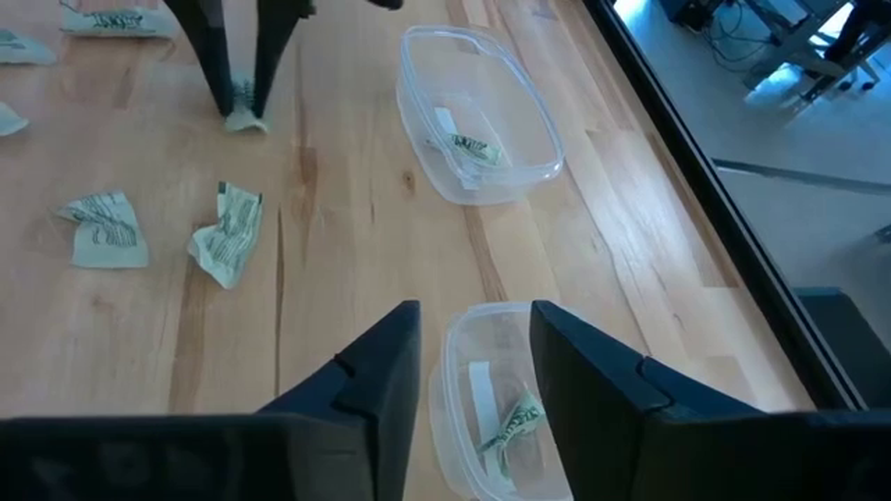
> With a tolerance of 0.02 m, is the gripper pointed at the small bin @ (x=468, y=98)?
no
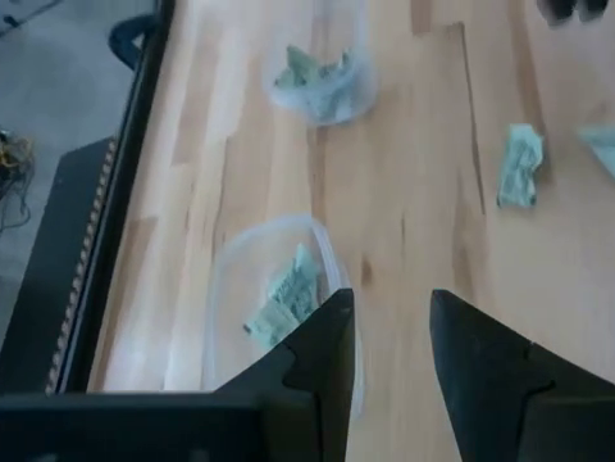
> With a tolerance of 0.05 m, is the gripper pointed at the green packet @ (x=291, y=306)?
no
